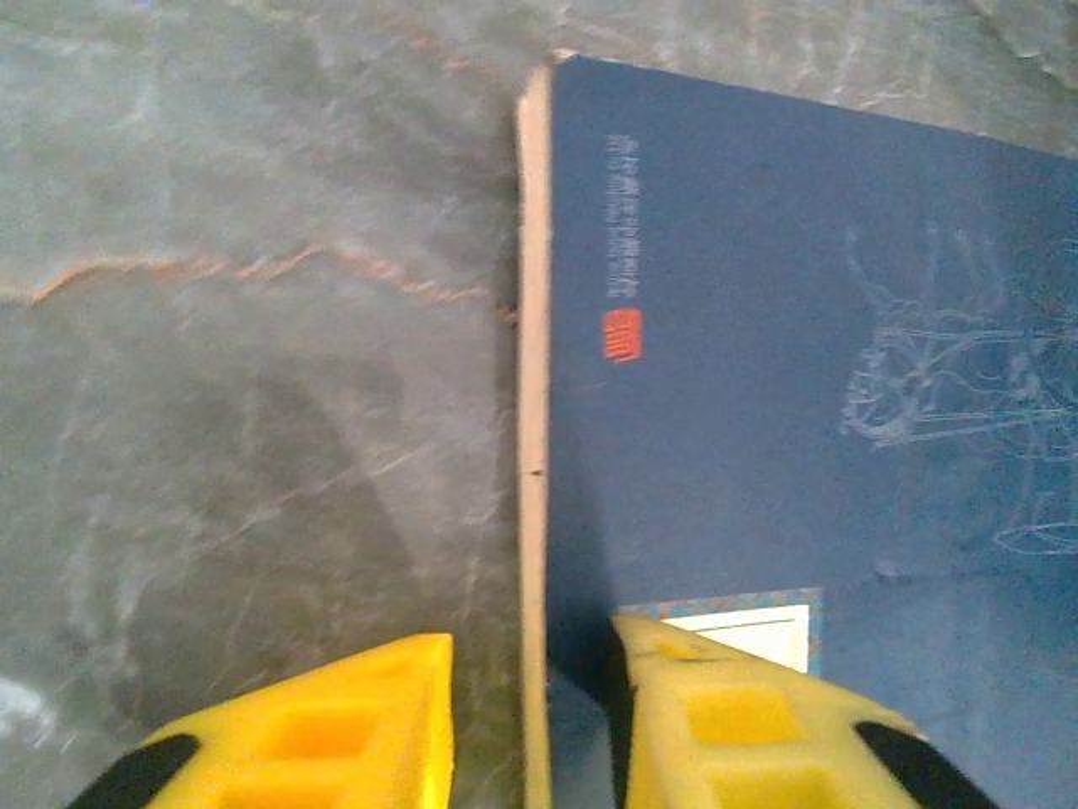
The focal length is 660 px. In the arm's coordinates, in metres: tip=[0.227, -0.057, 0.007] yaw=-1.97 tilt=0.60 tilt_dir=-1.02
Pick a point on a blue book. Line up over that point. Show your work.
Blue book: at (792, 423)
Going straight down, the gripper lands at: (537, 649)
Offset right in the picture ~ 0.043 m
Offset up in the picture ~ 0.032 m
Picture right, in the arm's axes = (cos(yaw), sin(yaw)) = (cos(-1.97), sin(-1.97)) = (-0.389, -0.921)
Picture up, in the arm's axes = (-sin(yaw), cos(yaw)) = (0.921, -0.389)
Move = offset right * picture right + offset up * picture up = 0.043 * (-0.389, -0.921) + 0.032 * (0.921, -0.389) = (0.013, -0.052) m
Goal = tip + move = (0.227, -0.057) + (0.013, -0.052) = (0.240, -0.109) m
Length of the move = sqrt(0.013**2 + (-0.052)**2) = 0.054 m
Lined up to begin with (within 0.02 m)? 0.054 >= 0.02, so no
